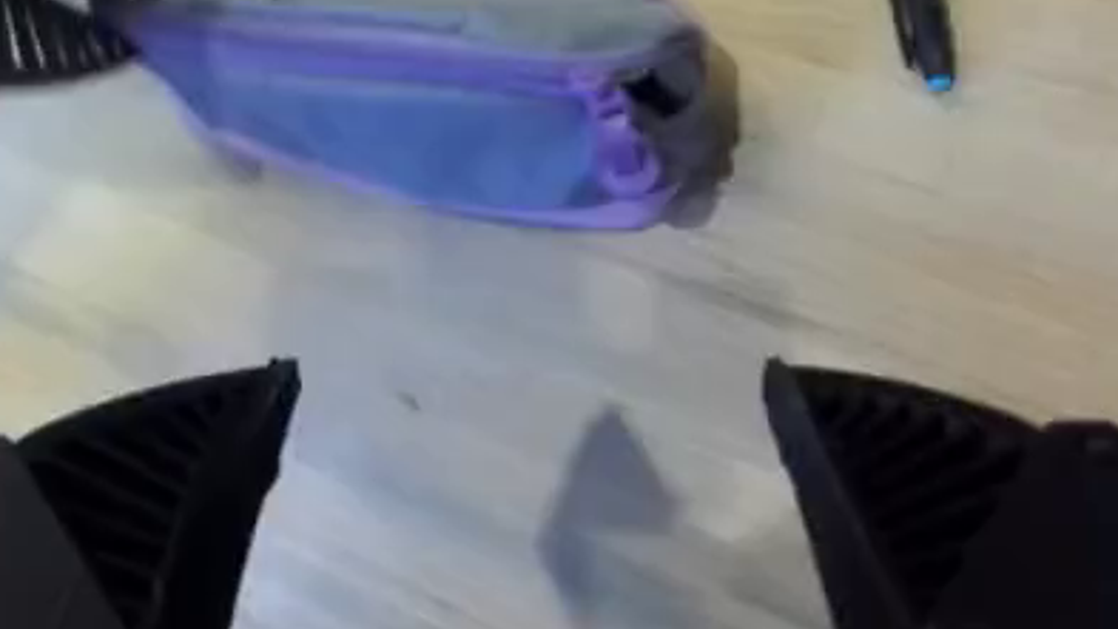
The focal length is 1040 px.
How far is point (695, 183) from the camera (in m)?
0.37
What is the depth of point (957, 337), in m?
0.34
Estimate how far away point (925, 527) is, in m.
0.13
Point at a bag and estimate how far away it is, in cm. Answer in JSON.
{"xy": [490, 95], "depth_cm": 30.8}
